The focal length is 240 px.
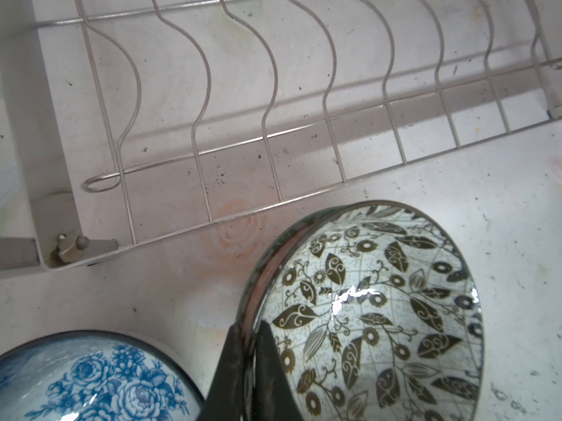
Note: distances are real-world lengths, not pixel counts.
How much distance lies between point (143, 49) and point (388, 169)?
0.643 ft

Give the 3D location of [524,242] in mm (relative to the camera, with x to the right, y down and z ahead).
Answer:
(190, 23, 219)

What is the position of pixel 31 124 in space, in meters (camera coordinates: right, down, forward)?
(-0.104, -0.034, 0.087)

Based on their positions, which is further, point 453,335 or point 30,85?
point 453,335

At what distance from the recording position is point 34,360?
95 millimetres

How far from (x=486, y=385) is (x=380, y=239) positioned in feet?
0.499

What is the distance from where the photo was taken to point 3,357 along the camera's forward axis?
81mm

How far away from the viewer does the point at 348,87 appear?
19.1cm

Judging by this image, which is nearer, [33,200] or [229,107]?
[33,200]

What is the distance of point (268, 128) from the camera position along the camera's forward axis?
6.78 inches

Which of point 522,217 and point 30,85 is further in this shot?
point 522,217

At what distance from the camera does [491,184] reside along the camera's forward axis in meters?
0.217

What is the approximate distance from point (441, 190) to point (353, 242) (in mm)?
110

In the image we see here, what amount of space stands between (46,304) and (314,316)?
6.38 inches

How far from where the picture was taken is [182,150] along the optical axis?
15.7 centimetres

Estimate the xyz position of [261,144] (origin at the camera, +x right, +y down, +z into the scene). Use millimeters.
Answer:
(-15, -45, 170)

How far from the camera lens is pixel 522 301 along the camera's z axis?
212 millimetres

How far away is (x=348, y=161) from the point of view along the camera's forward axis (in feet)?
0.610

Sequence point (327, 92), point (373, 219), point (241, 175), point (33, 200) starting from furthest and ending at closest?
point (327, 92)
point (241, 175)
point (373, 219)
point (33, 200)

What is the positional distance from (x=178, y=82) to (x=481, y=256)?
257 millimetres

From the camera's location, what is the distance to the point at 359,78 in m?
0.194

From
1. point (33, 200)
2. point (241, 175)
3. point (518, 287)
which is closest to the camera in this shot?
point (33, 200)

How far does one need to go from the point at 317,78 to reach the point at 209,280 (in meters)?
0.158
